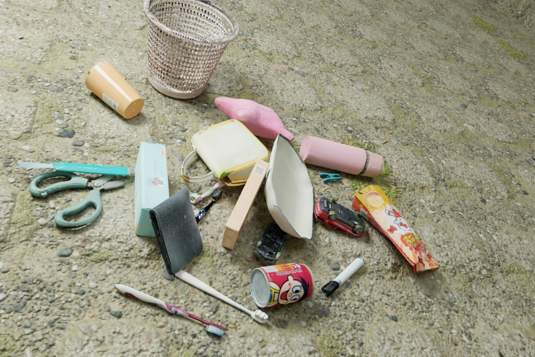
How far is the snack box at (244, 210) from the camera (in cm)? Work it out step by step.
Opposite edges: (262, 160), (224, 247)
True size across the line of sight ~ 17.6 cm
Size in the image = sqrt((262 - 224)**2 + (247 - 160)**2) = 95 px
Focal length ~ 450 px
Distance = focal length * true size / size in the image = 450 * 17.6 / 95 = 83.4 cm
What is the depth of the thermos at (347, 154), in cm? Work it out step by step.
Opposite edges: (300, 147), (383, 168)
True size across the line of sight ~ 20.8 cm
Size in the image = sqrt((383 - 300)**2 + (168 - 147)**2) = 86 px
Distance = focal length * true size / size in the image = 450 * 20.8 / 86 = 108.8 cm
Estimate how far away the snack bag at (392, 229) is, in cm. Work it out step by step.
Opposite edges: (360, 190), (435, 268)
True size across the line of sight ~ 22.9 cm
Size in the image = sqrt((435 - 360)**2 + (268 - 190)**2) = 108 px
Distance = focal length * true size / size in the image = 450 * 22.9 / 108 = 95.4 cm
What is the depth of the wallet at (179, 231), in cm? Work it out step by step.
Opposite edges: (166, 199), (184, 266)
True size across the line of sight ~ 11.8 cm
Size in the image = sqrt((184 - 166)**2 + (266 - 199)**2) = 69 px
Distance = focal length * true size / size in the image = 450 * 11.8 / 69 = 77.0 cm
